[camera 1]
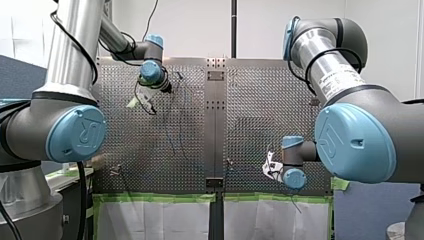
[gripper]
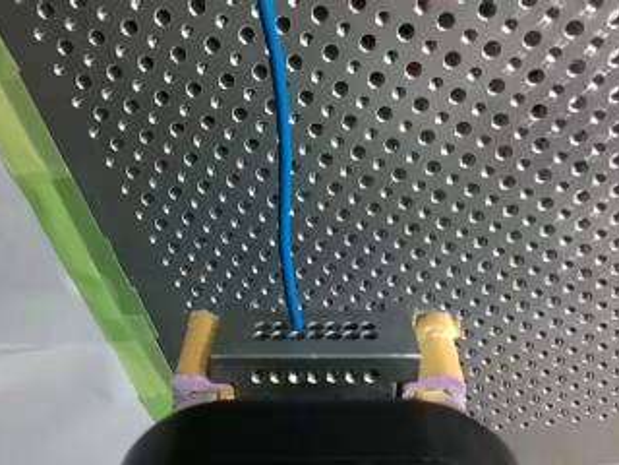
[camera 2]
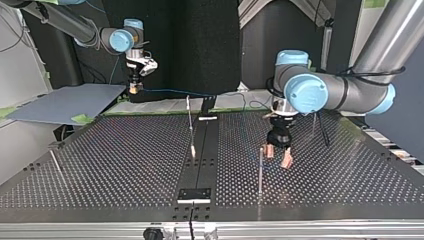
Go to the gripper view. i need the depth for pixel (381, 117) Depth: 33.2 centimetres.
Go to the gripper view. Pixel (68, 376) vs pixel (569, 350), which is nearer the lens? That would be pixel (569, 350).
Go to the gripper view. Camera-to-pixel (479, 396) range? Its depth is about 45.6 centimetres.
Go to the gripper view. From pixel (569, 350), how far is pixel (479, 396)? ~7.9 centimetres
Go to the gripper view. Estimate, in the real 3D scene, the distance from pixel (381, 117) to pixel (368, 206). Close to 6.0 centimetres.
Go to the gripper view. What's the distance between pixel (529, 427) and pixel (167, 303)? roughly 30.6 centimetres
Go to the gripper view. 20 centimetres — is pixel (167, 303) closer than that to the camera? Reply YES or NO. NO
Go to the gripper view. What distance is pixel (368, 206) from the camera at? Close to 36.7 centimetres.
